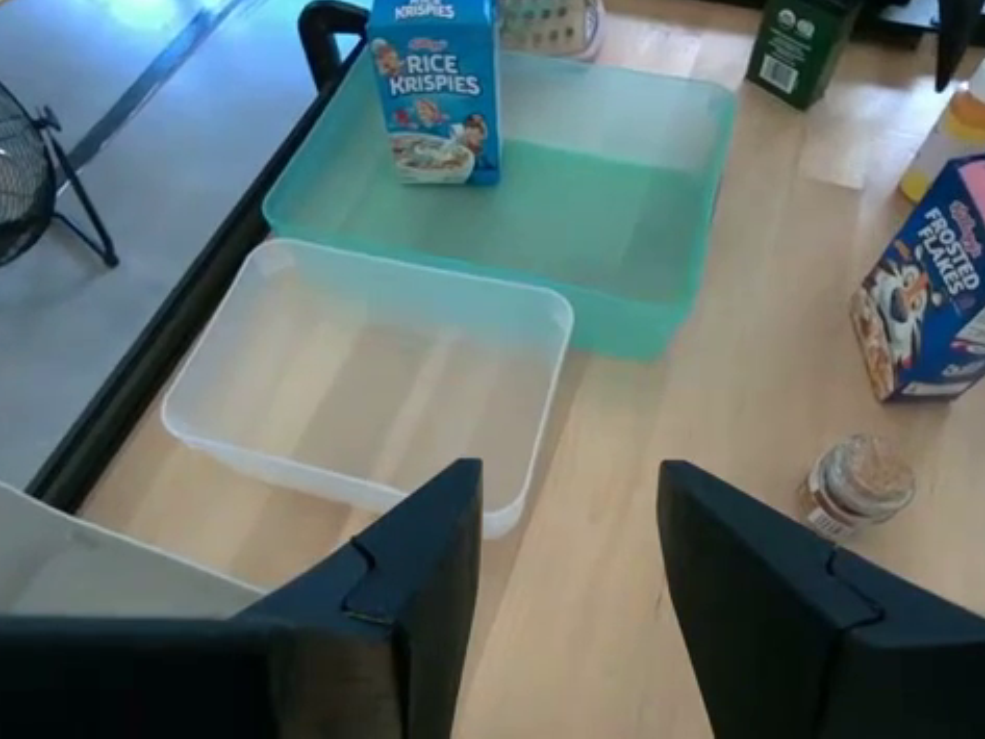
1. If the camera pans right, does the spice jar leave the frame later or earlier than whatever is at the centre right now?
Later
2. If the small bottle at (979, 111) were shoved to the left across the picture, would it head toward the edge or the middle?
The middle
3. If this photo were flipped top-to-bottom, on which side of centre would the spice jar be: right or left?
Right
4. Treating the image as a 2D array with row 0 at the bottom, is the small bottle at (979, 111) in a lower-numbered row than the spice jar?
No
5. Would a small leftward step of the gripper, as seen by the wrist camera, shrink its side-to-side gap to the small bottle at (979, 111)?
No
